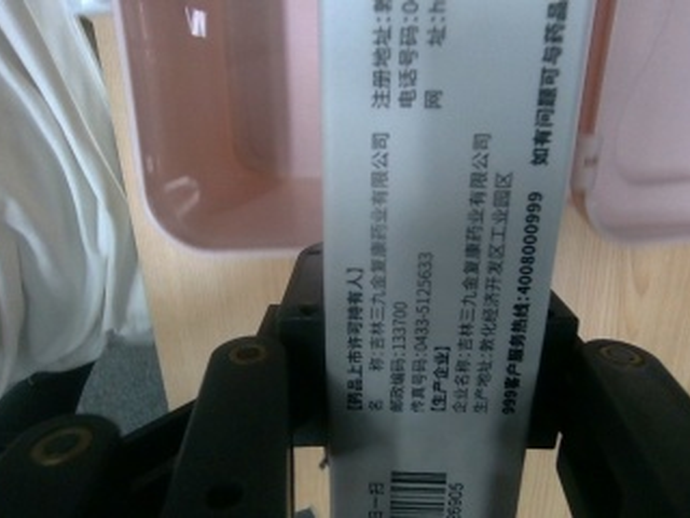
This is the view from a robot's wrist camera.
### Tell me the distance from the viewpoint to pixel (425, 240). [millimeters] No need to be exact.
65 mm.

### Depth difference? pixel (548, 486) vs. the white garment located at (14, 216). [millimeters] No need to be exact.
92 mm.

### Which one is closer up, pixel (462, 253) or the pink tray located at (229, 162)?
Pixel (462, 253).

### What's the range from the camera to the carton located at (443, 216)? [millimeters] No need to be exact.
63 mm.

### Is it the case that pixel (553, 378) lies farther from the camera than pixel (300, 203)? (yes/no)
No.

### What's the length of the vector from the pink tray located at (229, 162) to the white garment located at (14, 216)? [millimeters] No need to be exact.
146 mm.

